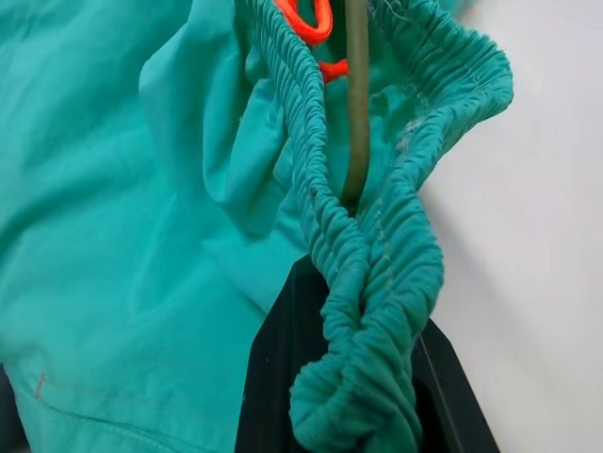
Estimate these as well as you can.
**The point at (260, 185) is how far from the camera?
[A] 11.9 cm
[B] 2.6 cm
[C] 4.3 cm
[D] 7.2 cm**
A

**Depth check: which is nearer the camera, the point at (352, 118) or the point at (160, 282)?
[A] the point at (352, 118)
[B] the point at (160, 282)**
A

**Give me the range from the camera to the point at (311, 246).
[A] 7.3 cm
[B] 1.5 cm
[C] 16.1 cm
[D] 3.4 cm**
A

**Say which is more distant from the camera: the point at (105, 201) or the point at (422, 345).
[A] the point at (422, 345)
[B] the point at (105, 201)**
B

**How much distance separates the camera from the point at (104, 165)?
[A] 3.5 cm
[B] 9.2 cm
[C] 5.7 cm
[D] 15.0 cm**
D

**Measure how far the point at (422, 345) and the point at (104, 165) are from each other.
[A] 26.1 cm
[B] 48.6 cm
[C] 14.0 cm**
C

